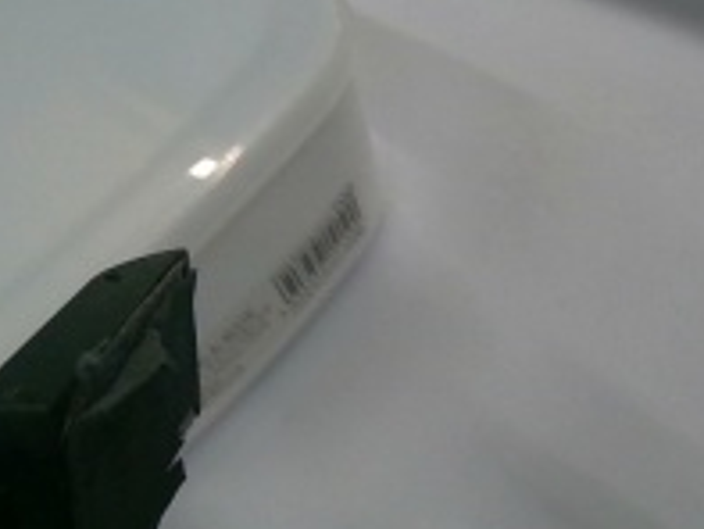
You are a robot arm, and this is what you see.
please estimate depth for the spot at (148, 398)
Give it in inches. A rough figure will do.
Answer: 3
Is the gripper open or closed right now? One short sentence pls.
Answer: I can't tell, since only one dark finger or jaw is in view.
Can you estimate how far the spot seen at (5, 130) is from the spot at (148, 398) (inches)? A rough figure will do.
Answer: 4
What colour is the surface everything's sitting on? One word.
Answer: White
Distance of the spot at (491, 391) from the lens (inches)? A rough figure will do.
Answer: 7
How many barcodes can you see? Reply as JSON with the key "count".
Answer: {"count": 1}
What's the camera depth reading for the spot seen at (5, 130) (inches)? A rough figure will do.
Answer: 6
